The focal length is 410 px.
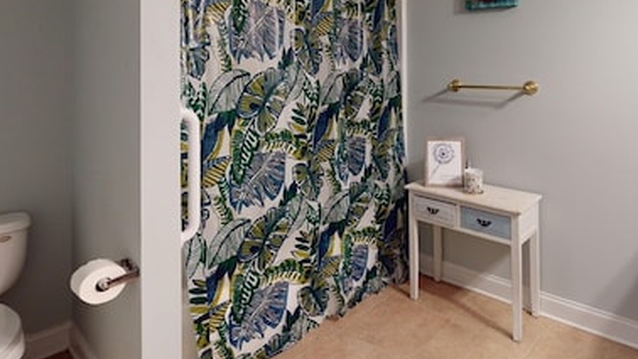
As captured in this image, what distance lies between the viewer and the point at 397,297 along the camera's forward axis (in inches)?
93.7

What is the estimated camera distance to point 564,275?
6.34ft

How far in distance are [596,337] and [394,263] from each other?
3.70 feet

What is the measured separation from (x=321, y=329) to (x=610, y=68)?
6.16 feet

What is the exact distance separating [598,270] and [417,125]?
1.26m

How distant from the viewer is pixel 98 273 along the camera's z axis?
143 centimetres

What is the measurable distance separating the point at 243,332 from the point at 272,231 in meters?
0.43

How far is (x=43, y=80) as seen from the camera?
200 cm

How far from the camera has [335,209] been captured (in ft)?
7.20

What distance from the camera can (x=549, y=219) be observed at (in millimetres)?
1942

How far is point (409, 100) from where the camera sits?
2.48 meters

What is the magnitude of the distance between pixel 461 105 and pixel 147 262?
169 centimetres

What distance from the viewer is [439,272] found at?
2.48 m

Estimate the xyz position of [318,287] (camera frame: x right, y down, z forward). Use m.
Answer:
(0.02, 0.53, 2.15)

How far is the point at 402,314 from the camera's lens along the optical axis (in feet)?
7.25

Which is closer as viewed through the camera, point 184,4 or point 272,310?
point 184,4

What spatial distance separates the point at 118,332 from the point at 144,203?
0.55 metres

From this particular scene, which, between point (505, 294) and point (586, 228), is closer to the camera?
point (586, 228)

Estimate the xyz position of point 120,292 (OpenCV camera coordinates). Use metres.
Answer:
(-0.62, 0.36, 1.55)

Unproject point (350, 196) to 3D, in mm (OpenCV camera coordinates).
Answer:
(192, 84, 2248)

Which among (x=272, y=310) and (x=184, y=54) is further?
(x=272, y=310)
